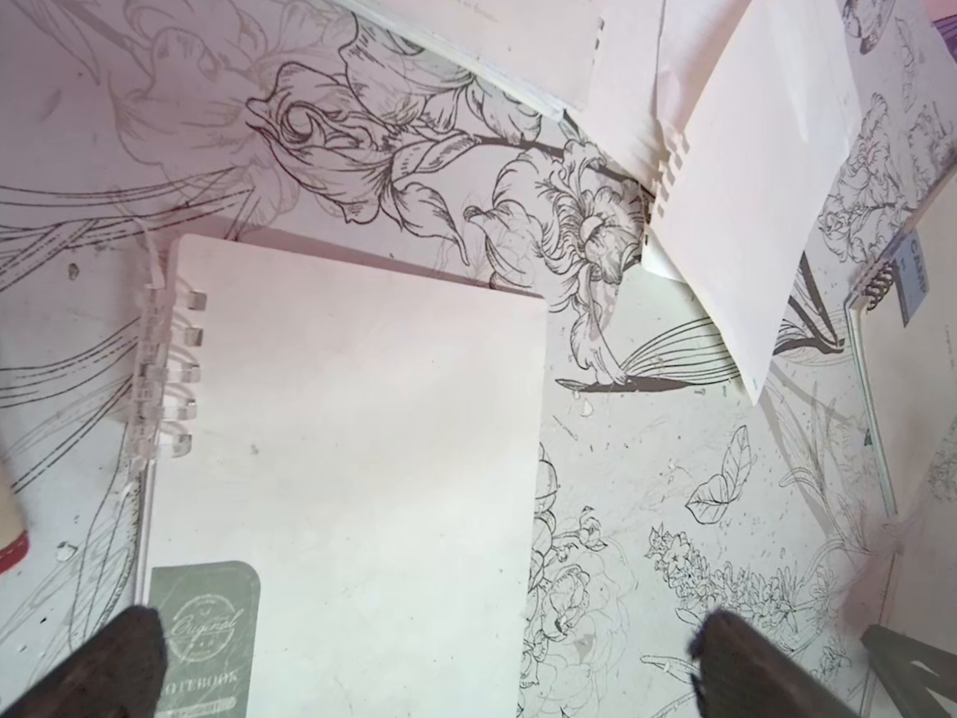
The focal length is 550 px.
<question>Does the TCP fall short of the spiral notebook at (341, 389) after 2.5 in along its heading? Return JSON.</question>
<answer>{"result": true}</answer>
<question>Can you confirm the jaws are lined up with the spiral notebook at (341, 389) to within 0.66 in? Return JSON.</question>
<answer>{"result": false}</answer>
